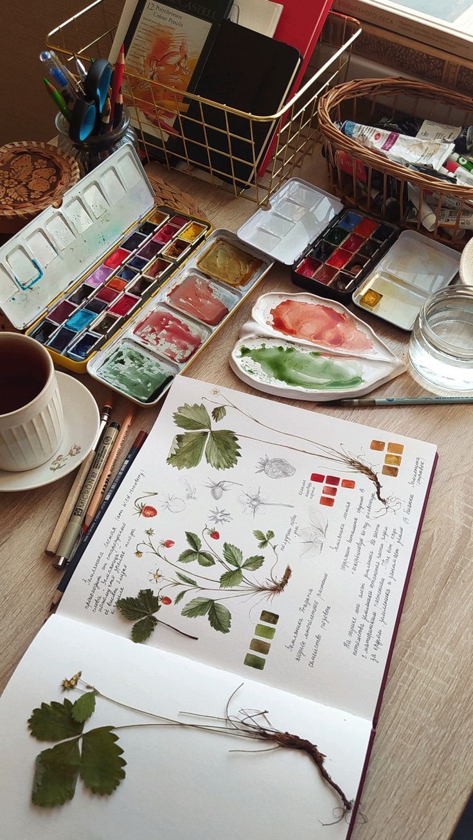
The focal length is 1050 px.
Input: What's the distance between the leaf-shaped ceramic palette at pixel (311, 350) and the sketchbook page at pixel (262, 541)? I need it in cm. Round it. Write numbers in words.
Output: Seventeen centimetres.
Input: Estimate the actual length of the leaf-shaped ceramic palette at pixel (311, 350). I need it in cm. Round it. Write numbers in words.
Output: Thirteen centimetres.
Input: Camera-wise, the sketchbook page at pixel (262, 541) or the black notebook, which is closer?
Output: The sketchbook page.
Input: Measure the width of the leaf-shaped ceramic palette at pixel (311, 350) from the image. I need it in cm. Round it. Write numbers in words.
Output: Eight centimetres.
Input: Next: overall length of the black notebook. I need it in cm. Round it. Write numbers in words.
Output: Thirteen centimetres.
Input: 42 centimetres wide hole, the sketchbook page at pixel (262, 541) pass or not
True or false?
Output: True.
